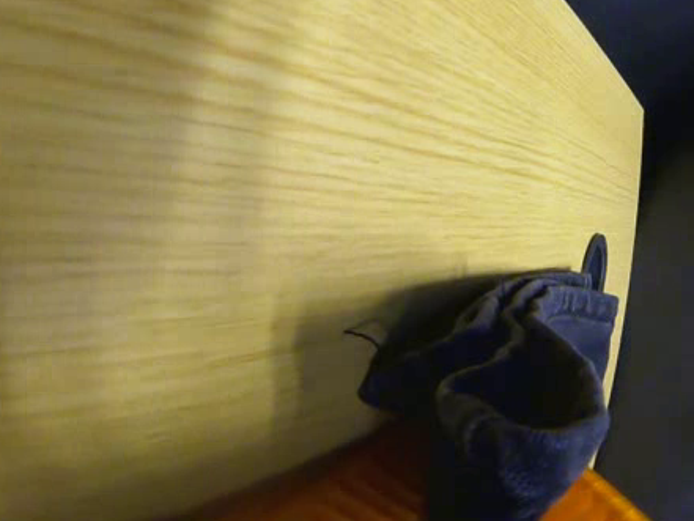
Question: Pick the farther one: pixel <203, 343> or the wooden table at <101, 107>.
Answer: pixel <203, 343>

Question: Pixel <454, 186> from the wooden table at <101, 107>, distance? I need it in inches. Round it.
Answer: approx. 5 in

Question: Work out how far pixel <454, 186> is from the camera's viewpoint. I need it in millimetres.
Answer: approx. 164 mm

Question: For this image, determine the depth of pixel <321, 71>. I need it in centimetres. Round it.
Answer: approx. 11 cm

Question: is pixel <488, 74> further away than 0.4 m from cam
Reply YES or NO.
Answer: NO

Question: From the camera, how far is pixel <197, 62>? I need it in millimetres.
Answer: approx. 90 mm

